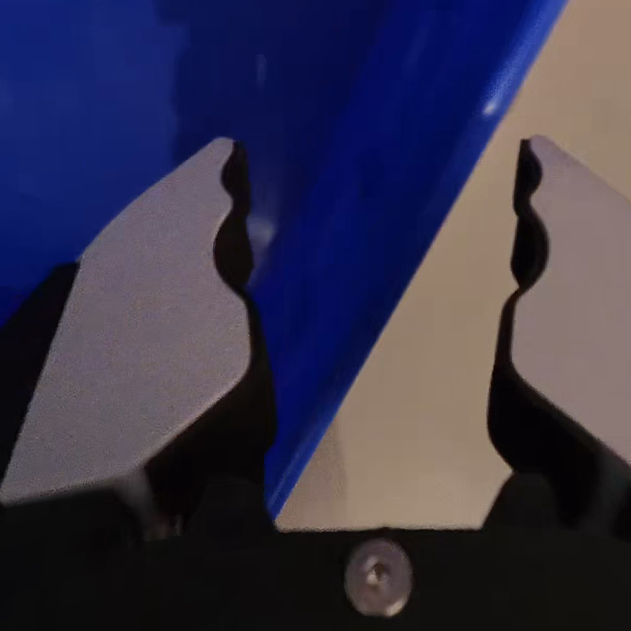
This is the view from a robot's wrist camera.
> Is it the spot at (90, 153) or the spot at (307, 492) that's closer to the camera?
spot at (90, 153)
> Is it the spot at (583, 617) or the spot at (245, 42) that's closer to the camera?
spot at (583, 617)
> Is it the spot at (525, 148) or the spot at (235, 379) that's closer to the camera?
spot at (235, 379)
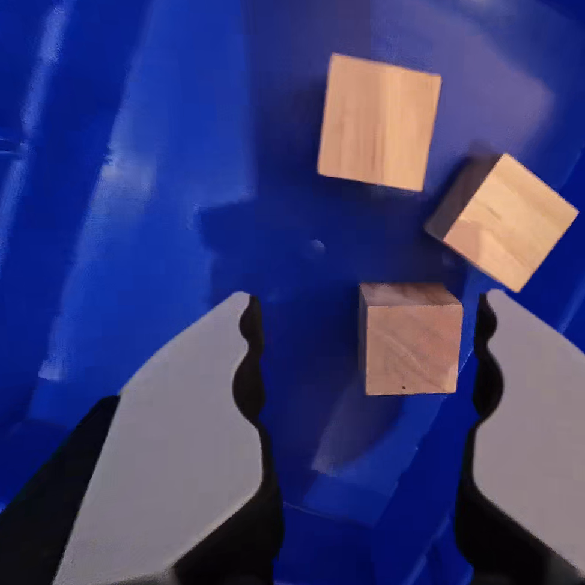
> Is it the spot at (26, 152) or the spot at (264, 170) that's closer to the camera?
spot at (26, 152)
> Is it the spot at (215, 448) or the spot at (96, 140) that's closer to the camera?
spot at (215, 448)
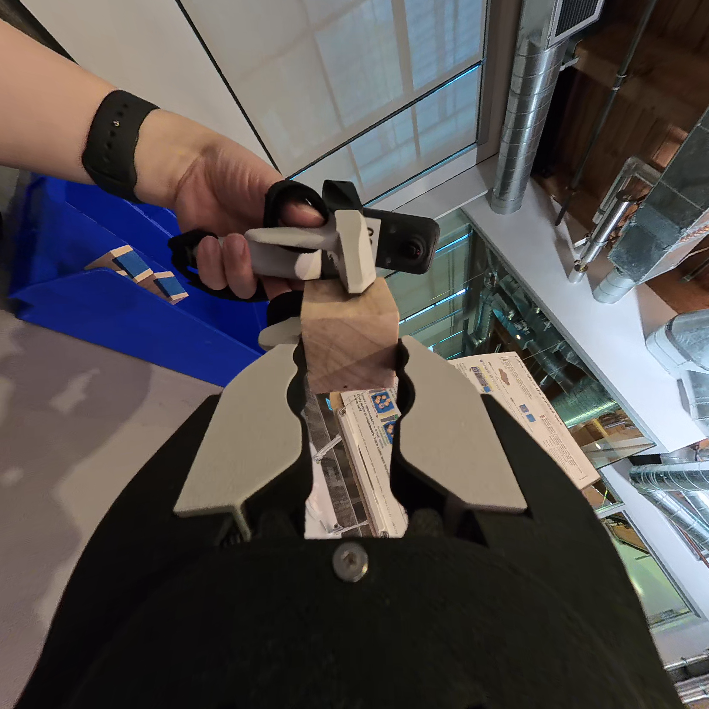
> Is it the spot at (217, 667) or the spot at (668, 367) that's closer to the camera?
spot at (217, 667)
> Is it the spot at (550, 50) or the spot at (116, 506) that's closer to the camera?
spot at (116, 506)
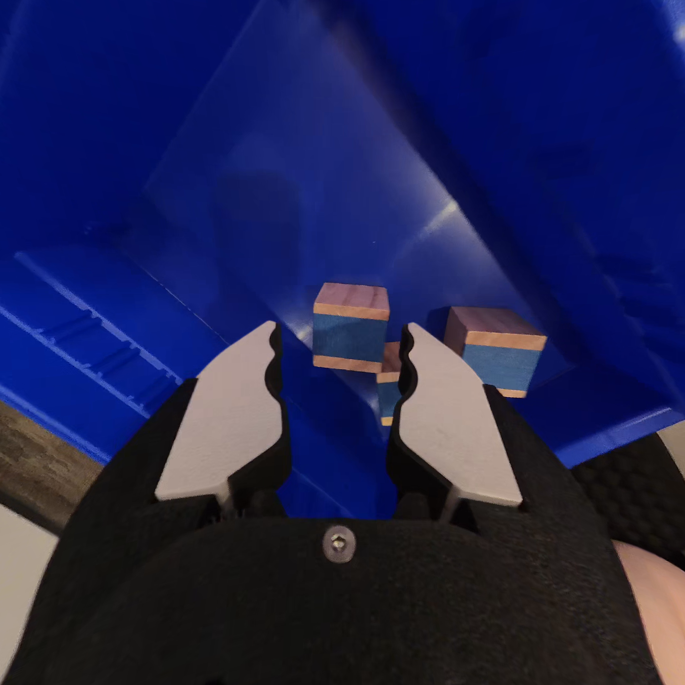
> Is it the spot at (360, 222) or the spot at (291, 418) that's closer to the camera?
spot at (360, 222)
> Is it the spot at (255, 272) or the spot at (499, 215) that's closer to the camera?
spot at (499, 215)
